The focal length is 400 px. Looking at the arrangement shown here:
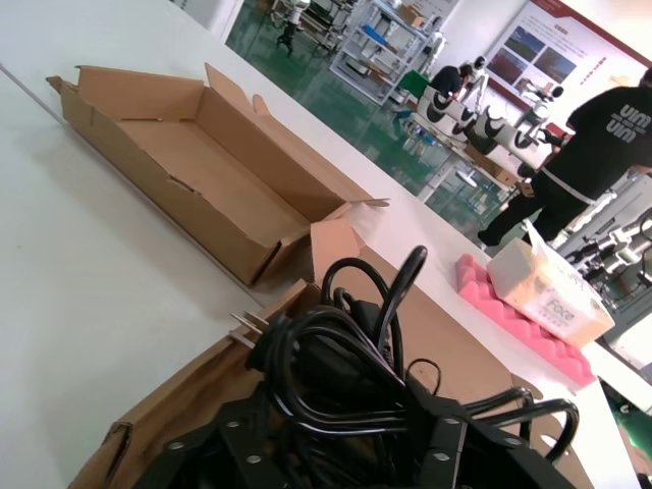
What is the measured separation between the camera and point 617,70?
5.398 m

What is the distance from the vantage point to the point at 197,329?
28.1 centimetres

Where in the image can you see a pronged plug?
(256,328)

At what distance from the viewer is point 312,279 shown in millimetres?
403

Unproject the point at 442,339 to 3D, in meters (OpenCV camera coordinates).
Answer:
(0.128, 0.104, 0.445)

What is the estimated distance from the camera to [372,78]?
19.905 feet

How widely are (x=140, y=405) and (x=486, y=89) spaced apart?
6857 mm

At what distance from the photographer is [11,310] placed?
221 mm

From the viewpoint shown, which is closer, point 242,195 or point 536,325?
point 242,195

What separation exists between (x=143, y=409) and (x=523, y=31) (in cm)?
699.5

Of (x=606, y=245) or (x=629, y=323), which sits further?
(x=606, y=245)

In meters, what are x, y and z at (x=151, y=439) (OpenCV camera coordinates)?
(-0.086, 0.094, 0.192)

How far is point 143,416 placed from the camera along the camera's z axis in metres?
0.164

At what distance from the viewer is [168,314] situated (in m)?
0.278

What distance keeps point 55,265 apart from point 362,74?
21.114ft

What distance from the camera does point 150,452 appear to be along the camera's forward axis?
7.71 inches

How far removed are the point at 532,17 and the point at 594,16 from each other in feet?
2.495

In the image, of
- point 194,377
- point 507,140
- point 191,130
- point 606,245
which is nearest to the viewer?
point 194,377
